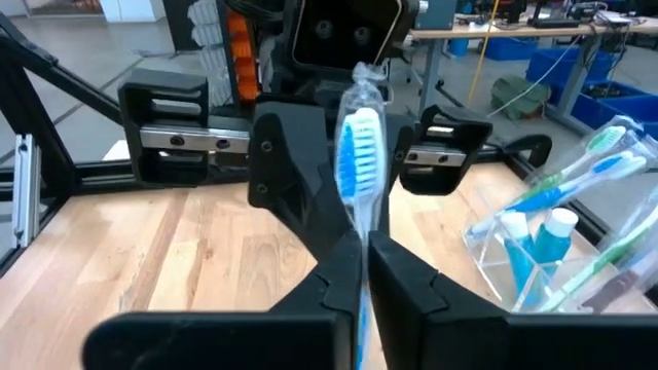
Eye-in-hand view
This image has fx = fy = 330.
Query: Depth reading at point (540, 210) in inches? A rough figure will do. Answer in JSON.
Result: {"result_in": 14}
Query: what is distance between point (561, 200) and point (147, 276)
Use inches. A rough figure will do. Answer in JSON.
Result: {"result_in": 18}
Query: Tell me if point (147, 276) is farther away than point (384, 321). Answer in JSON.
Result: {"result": true}
